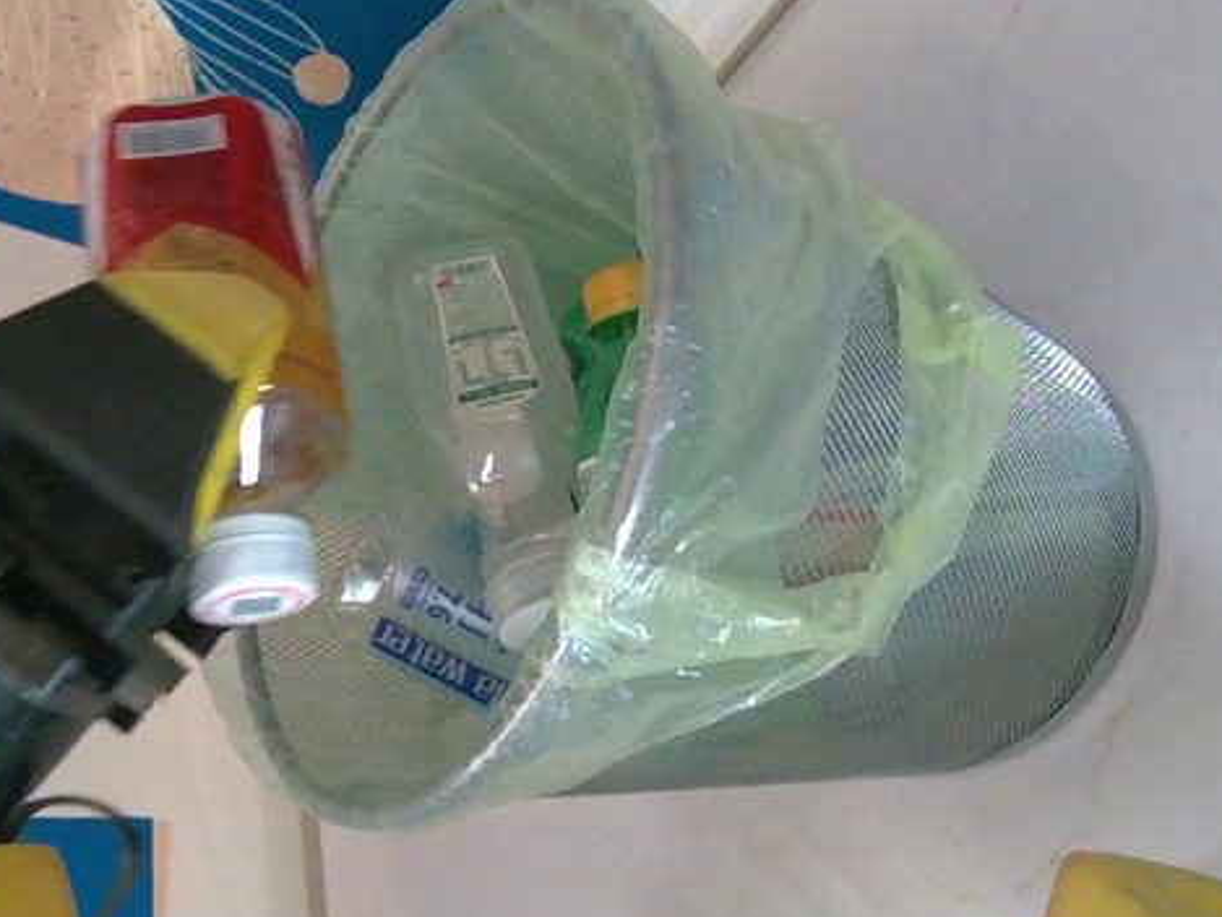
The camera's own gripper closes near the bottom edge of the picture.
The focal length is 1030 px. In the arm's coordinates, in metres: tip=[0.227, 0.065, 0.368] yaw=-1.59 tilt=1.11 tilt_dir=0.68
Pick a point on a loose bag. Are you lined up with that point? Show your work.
Loose bag: pixel (863, 300)
Going straight down, the gripper lands: right of the picture
Gap right in the picture: about -0.066 m
Gap up in the picture: about 0.144 m
Picture right, in the arm's axes = (cos(yaw), sin(yaw)) = (cos(-1.59), sin(-1.59)) = (-0.019, -1.000)
Picture up, in the arm's axes = (-sin(yaw), cos(yaw)) = (1.000, -0.019)
Move = gap right * picture right + gap up * picture up = -0.066 * (-0.019, -1.000) + 0.144 * (1.000, -0.019) = (0.145, 0.063) m
New position = tip + move = (0.227, 0.065) + (0.145, 0.063) = (0.372, 0.128) m
Length of the move = sqrt(0.145^2 + 0.063^2) = 0.158 m
Lined up (within 0.02 m)? 0.158 >= 0.02, so no
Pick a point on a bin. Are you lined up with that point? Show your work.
Bin: pixel (994, 613)
Going straight down, the gripper lands: right of the picture
Gap right in the picture: about -0.097 m
Gap up in the picture: about 0.077 m
Picture right, in the arm's axes = (cos(yaw), sin(yaw)) = (cos(-1.59), sin(-1.59)) = (-0.019, -1.000)
Picture up, in the arm's axes = (-sin(yaw), cos(yaw)) = (1.000, -0.019)
Move = gap right * picture right + gap up * picture up = -0.097 * (-0.019, -1.000) + 0.077 * (1.000, -0.019) = (0.079, 0.096) m
New position = tip + move = (0.227, 0.065) + (0.079, 0.096) = (0.306, 0.161) m
Length of the move = sqrt(0.079^2 + 0.096^2) = 0.124 m
Lined up (within 0.02 m)? 0.124 >= 0.02, so no
